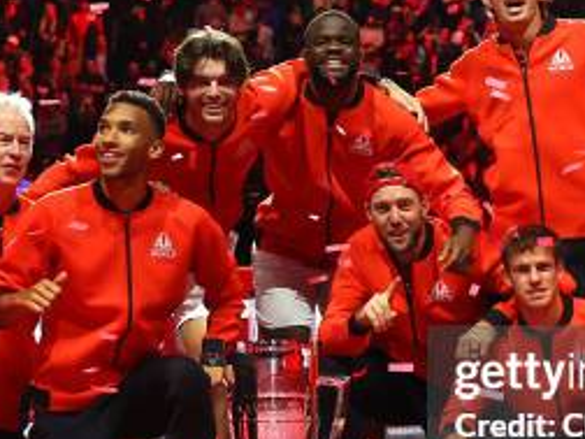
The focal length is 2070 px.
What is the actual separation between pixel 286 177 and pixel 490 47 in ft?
2.83

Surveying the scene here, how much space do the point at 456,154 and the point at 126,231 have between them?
1024cm

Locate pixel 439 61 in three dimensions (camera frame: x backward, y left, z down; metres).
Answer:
(-19.21, -1.37, -1.47)

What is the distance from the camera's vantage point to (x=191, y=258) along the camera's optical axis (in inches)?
253

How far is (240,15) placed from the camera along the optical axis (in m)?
19.8

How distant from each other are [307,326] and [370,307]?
1.86 feet

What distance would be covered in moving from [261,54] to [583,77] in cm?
1243

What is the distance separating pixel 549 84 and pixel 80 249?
181 centimetres

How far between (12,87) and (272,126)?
11.6m

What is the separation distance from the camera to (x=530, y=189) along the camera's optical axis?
7.06m

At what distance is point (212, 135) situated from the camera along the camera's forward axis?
688 centimetres

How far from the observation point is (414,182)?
7.04 m

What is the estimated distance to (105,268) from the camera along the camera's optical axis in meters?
6.31

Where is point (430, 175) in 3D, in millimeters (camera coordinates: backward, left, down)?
(-7039, -470, -150)

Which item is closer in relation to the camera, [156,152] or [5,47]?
[156,152]

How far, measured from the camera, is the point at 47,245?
20.6ft

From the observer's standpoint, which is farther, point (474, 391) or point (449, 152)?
point (449, 152)

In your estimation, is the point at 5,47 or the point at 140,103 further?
the point at 5,47

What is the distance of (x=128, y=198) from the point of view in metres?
6.38

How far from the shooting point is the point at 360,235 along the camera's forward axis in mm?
6858

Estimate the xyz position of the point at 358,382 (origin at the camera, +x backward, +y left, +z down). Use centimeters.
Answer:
(-686, -22, 54)
